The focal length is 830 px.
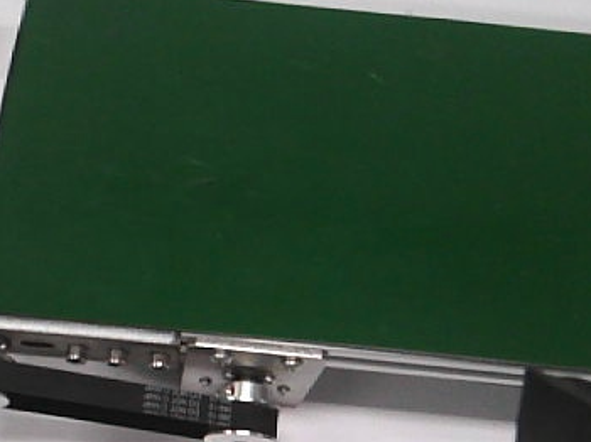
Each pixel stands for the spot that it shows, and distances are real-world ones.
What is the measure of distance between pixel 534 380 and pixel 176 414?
0.630 ft

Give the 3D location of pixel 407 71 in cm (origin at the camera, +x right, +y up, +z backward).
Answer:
(4.5, 6.0, -34.4)

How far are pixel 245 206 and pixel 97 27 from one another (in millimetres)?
99

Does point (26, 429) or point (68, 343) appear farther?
point (26, 429)

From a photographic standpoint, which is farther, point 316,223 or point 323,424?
point 323,424

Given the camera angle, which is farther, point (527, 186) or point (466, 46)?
point (466, 46)

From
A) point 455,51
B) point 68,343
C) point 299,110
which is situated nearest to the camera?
point 68,343

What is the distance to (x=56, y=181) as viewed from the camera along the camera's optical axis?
30.1 centimetres

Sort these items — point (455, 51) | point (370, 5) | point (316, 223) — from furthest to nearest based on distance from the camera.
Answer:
point (370, 5), point (455, 51), point (316, 223)

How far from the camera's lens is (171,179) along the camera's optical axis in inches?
12.12

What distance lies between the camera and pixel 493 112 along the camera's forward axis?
0.34 meters

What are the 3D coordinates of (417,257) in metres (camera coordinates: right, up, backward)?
(0.044, -0.013, -0.306)

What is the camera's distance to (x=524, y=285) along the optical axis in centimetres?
30.6

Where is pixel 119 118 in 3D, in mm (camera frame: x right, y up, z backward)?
(-68, 39, -317)

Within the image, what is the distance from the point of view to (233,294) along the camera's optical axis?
0.29 metres

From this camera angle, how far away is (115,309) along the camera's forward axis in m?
0.28

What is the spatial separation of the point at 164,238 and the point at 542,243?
139 millimetres

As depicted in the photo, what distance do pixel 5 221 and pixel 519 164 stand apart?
194 millimetres

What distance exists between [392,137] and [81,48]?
0.13 metres

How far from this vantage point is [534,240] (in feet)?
1.03

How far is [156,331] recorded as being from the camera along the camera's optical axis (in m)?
0.28

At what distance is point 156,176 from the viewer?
12.11 inches

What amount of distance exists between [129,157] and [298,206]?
0.07 meters
